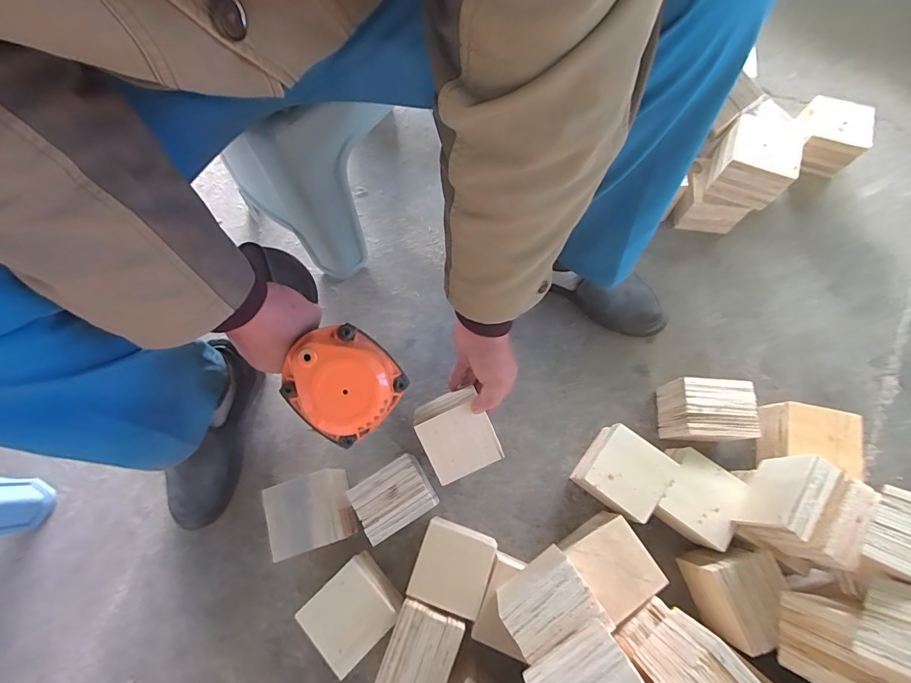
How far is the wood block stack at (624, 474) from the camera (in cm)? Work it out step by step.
Endpoints: (588, 447), (662, 496)
Actual span ≈ 12.7 cm
Span in the image = sqrt((662 - 588)^2 + (496 - 447)^2) = 89 px
Focal length ≈ 410 px
Distance from the camera = focal length * actual span / span in the image = 410 * 12.7 / 89 = 58.5 cm
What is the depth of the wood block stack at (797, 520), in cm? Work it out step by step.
Endpoints: (748, 477), (870, 523)
Actual span ≈ 15.5 cm
Span in the image = sqrt((870 - 748)^2 + (523 - 477)^2) = 130 px
Distance from the camera = focal length * actual span / span in the image = 410 * 15.5 / 130 = 48.9 cm
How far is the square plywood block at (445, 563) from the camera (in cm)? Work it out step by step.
Endpoints: (466, 527), (438, 609)
Actual span ≈ 11.6 cm
Span in the image = sqrt((466 - 438)^2 + (609 - 527)^2) = 87 px
Distance from the camera = focal length * actual span / span in the image = 410 * 11.6 / 87 = 54.7 cm
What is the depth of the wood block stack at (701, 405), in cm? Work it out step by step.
Endpoints: (656, 409), (757, 409)
Actual span ≈ 14.9 cm
Span in the image = 757 - 656 = 101 px
Distance from the camera = focal length * actual span / span in the image = 410 * 14.9 / 101 = 60.5 cm
